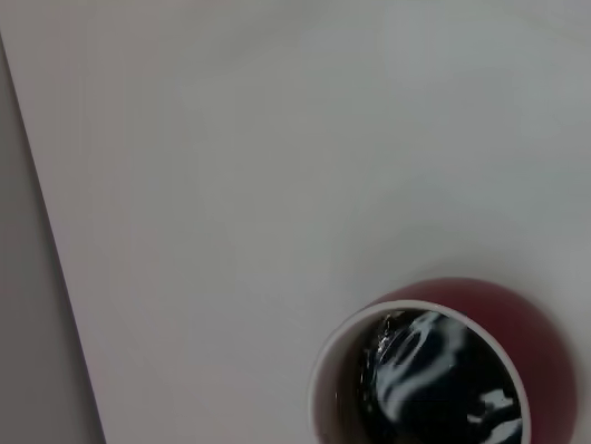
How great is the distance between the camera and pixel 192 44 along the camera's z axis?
1.302 feet

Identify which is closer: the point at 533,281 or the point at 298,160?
the point at 533,281

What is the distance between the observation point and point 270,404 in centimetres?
35.6

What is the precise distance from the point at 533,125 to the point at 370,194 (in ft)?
0.269

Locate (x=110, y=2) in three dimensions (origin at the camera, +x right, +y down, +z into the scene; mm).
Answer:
(-117, -139, 431)

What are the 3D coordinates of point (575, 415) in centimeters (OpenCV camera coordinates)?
(11.6, 8.0, 28.5)

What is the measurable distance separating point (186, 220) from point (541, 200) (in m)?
0.194

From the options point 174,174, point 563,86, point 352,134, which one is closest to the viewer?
point 563,86

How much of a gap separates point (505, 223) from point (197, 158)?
0.177 m

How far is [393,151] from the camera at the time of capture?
1.088 ft

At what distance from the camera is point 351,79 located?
345 mm

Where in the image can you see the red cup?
[441, 384]

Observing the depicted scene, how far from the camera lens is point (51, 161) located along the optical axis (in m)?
0.451

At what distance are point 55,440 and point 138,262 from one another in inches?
4.31

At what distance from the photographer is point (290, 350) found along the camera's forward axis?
35.2cm

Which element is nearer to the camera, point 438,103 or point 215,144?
point 438,103

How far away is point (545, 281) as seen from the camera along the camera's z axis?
29.4cm

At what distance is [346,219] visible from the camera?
342 millimetres
